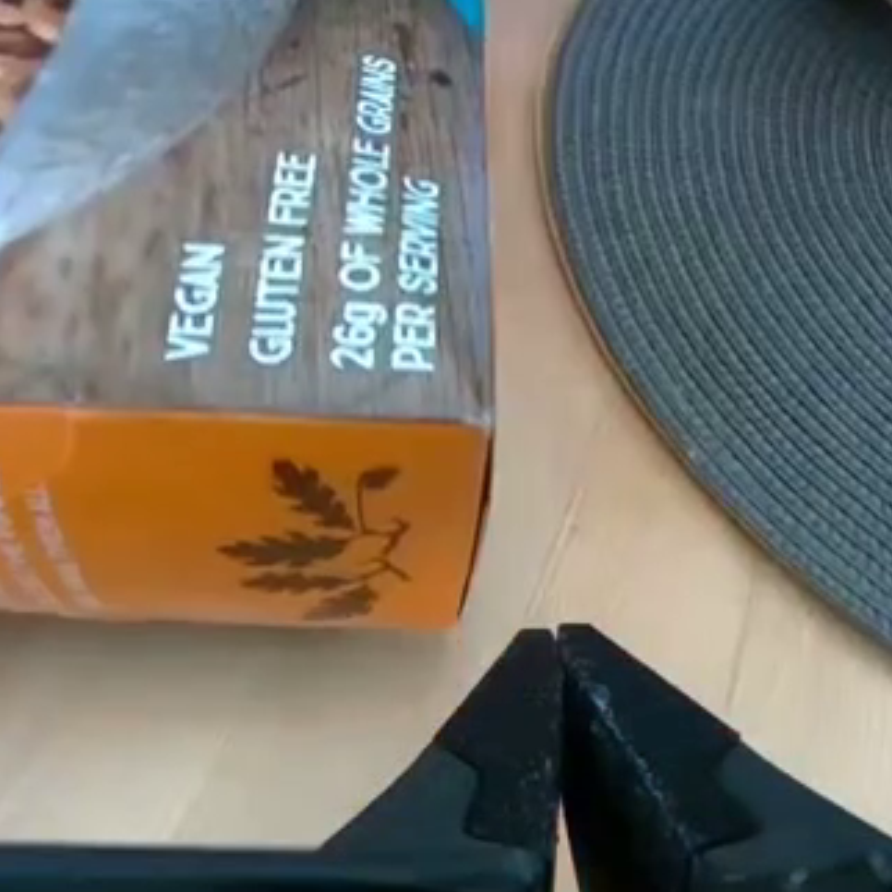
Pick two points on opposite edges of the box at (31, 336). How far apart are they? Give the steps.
Real size ≈ 8.6 cm
Edges: (31, 87), (31, 610)
Size in the image = 610 - 87 = 523 px
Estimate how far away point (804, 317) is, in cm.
24.5
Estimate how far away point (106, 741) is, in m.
0.179
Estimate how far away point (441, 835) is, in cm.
5.9
